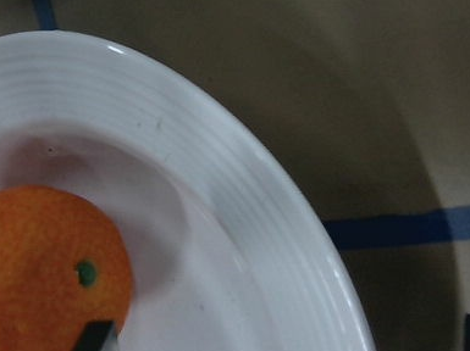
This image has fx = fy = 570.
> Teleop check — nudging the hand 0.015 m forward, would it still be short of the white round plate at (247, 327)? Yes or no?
yes
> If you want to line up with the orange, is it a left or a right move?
left
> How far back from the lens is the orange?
0.17 m
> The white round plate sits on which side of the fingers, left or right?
left
